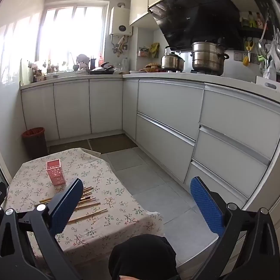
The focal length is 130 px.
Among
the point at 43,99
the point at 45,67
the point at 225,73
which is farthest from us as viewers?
the point at 45,67

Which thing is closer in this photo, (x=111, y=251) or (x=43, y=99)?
(x=111, y=251)

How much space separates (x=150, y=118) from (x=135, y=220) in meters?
0.847

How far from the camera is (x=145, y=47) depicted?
1.544 m

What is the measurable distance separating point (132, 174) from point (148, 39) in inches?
74.04

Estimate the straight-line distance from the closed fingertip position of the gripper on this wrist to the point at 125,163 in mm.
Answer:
1086

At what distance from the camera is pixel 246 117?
1.349 ft

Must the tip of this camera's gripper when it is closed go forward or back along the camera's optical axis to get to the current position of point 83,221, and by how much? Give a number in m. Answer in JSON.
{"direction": "forward", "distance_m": 0.260}

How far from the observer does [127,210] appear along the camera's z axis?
46.1cm

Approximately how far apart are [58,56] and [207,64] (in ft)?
6.409

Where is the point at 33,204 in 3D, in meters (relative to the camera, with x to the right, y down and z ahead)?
(-0.468, 0.284, 0.388)

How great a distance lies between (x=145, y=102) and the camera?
1.131m

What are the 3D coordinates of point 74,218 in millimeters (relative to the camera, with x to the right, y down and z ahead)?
(-243, 295, 391)

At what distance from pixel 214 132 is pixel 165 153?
0.473m

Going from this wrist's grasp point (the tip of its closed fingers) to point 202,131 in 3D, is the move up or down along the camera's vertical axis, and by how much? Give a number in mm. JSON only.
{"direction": "up", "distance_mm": 84}

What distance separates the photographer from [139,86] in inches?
46.04

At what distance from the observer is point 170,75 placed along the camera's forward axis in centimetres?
76.6

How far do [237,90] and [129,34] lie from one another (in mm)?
1897

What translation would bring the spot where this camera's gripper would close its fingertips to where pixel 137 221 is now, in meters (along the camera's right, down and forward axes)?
(-0.005, 0.259, 0.292)

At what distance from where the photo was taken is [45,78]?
1302mm

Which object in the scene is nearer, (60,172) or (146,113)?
(60,172)

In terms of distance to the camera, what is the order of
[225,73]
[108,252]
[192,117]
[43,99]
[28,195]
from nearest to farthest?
[108,252] → [28,195] → [192,117] → [225,73] → [43,99]

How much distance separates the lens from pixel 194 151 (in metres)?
0.739

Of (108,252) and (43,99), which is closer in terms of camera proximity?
(108,252)

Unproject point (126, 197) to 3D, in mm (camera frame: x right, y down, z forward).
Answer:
(-55, 243, 525)

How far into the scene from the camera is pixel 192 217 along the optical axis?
68.8 centimetres

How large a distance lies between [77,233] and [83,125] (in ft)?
4.293
